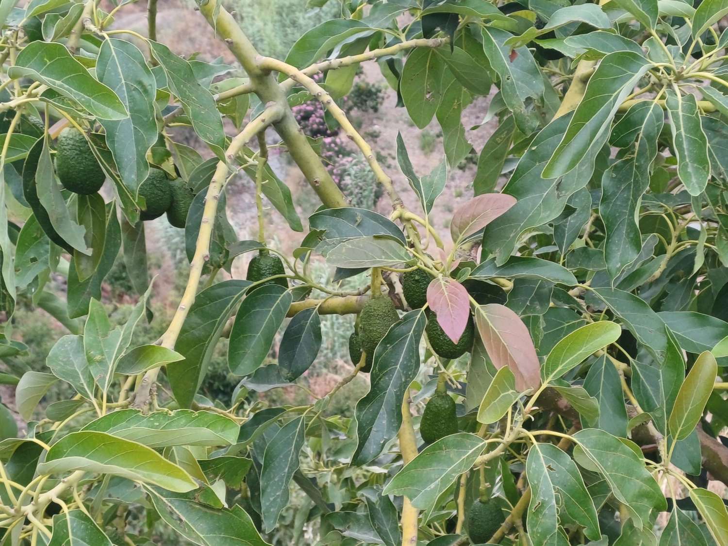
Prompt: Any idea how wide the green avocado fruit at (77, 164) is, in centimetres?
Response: 5.2 cm

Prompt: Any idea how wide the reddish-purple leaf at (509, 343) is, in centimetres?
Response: 4.9 cm

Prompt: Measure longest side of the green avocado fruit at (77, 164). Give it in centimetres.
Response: 8.6 cm

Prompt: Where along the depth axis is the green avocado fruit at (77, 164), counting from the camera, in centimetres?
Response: 113.9 cm

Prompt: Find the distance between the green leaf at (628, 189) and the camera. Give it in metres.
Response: 1.104 m

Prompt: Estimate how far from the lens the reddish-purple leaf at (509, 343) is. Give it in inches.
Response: 38.4 in

